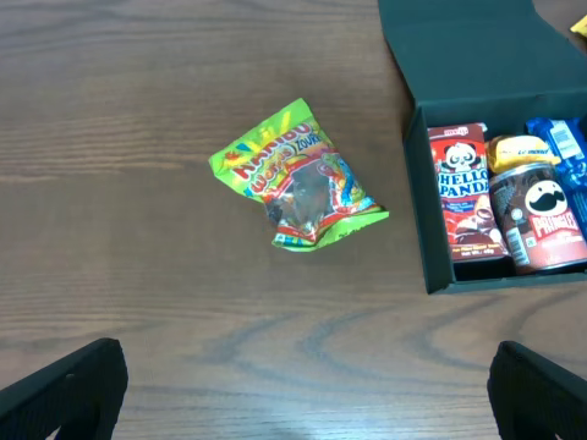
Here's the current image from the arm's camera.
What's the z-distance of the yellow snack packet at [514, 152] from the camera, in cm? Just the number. 39.8
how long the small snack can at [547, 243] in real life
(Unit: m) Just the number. 0.100
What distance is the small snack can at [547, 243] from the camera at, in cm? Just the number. 36.0
